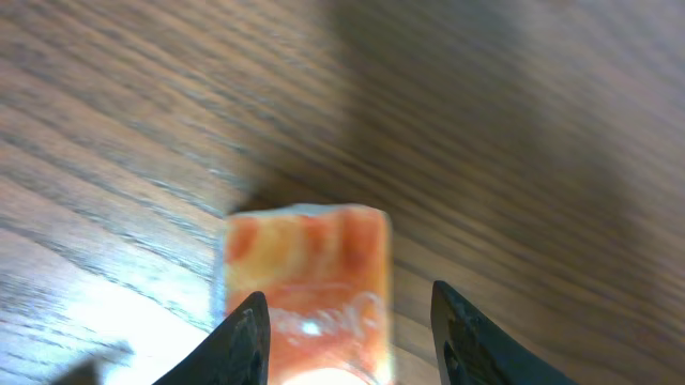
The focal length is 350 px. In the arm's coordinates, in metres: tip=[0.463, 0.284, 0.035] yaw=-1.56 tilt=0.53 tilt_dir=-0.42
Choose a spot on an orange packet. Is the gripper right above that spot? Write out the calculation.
Orange packet: pixel (305, 252)
Going straight down, the gripper lands at: (325, 301)
Gap right in the picture ≈ -0.007 m
Gap up in the picture ≈ 0.015 m
Picture right, in the arm's axes = (cos(yaw), sin(yaw)) = (cos(-1.56), sin(-1.56)) = (0.011, -1.000)
Picture up, in the arm's axes = (-sin(yaw), cos(yaw)) = (1.000, 0.011)
Move = gap right × picture right + gap up × picture up = -0.007 × (0.011, -1.000) + 0.015 × (1.000, 0.011) = (0.015, 0.007) m
Target = tip + move = (0.463, 0.284) + (0.015, 0.007) = (0.478, 0.291) m
Distance to move = √(0.015² + 0.007²) = 0.017 m
Lined up (within 0.02 m)? 0.017 < 0.02, so yes
